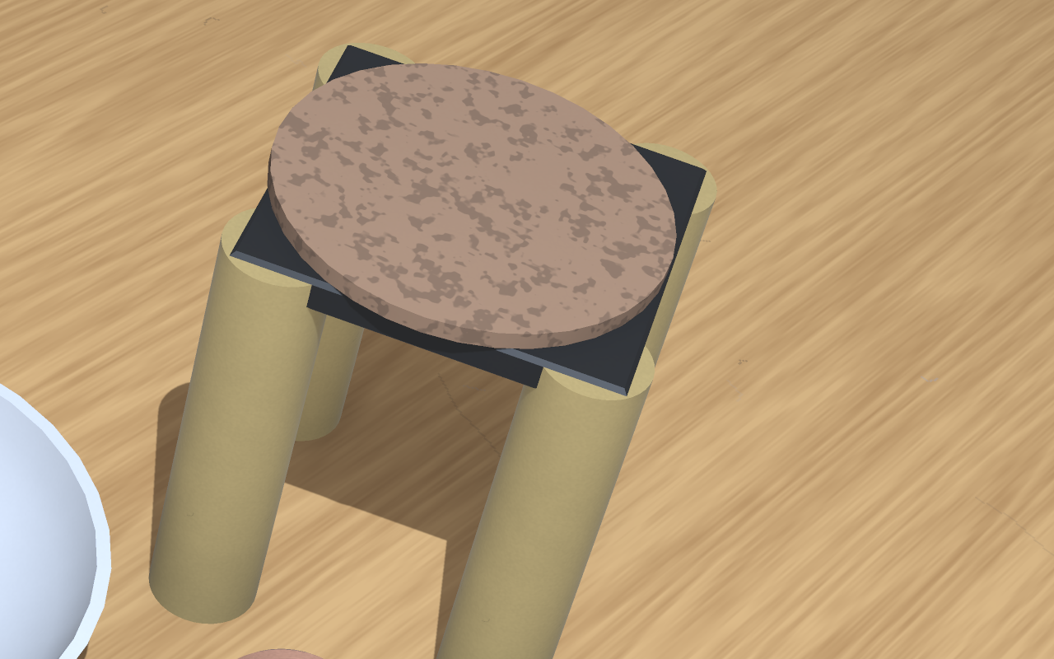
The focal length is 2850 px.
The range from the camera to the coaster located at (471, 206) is 59.1 cm.
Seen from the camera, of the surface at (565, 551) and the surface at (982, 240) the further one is the surface at (982, 240).
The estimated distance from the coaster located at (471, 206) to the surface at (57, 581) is 11.9 cm.
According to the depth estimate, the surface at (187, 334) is 70.0 cm from the camera.
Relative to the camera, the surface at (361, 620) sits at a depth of 64.3 cm.
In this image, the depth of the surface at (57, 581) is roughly 60.5 cm.
